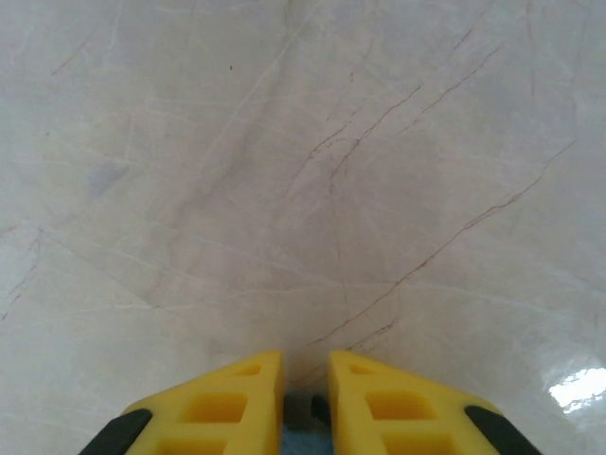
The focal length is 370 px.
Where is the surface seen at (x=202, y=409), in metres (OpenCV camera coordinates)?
(-0.019, 0.035, 0.071)

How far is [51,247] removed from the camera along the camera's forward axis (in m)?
0.106

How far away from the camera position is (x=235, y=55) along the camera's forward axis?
0.089 metres

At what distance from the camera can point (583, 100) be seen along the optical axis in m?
0.077

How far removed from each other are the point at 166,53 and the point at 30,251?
0.069 metres

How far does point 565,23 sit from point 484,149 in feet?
0.094

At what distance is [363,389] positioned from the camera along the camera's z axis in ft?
0.228

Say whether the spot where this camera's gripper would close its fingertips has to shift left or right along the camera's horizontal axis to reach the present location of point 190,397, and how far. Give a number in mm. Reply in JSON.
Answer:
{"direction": "left", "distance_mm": 21}

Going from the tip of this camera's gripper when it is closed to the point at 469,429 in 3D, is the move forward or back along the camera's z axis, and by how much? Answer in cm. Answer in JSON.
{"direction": "back", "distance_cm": 3.7}

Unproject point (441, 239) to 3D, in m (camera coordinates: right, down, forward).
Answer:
(0.033, 0.002, 0.085)

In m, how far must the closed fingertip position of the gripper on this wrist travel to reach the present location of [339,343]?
0.011

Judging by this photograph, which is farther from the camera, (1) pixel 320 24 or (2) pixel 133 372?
(2) pixel 133 372

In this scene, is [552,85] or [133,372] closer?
[552,85]

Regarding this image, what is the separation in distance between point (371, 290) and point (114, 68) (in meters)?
0.087

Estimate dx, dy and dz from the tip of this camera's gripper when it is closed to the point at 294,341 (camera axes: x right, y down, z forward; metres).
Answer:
(-0.003, -0.006, 0.003)

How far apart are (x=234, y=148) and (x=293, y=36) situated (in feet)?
0.097

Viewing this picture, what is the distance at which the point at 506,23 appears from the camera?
7.8 centimetres

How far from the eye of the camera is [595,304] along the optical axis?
8.1 cm

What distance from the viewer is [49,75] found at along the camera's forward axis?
0.099 m

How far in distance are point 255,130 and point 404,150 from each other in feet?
0.117

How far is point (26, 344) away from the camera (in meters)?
0.112

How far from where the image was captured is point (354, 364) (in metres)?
0.081

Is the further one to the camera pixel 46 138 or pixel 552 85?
pixel 46 138

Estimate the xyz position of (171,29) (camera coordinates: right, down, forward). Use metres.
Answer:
(-0.031, -0.049, 0.092)
